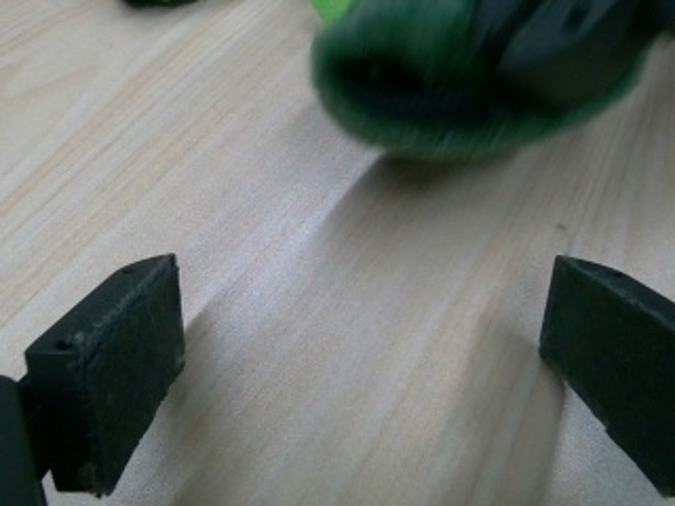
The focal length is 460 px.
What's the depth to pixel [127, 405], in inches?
2.5 inches

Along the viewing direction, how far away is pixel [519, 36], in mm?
86 millimetres

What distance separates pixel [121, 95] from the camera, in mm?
138 millimetres

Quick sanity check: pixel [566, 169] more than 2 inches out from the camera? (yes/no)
Yes

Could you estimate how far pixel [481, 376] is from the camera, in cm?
10.2 centimetres

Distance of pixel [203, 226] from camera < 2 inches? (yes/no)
No

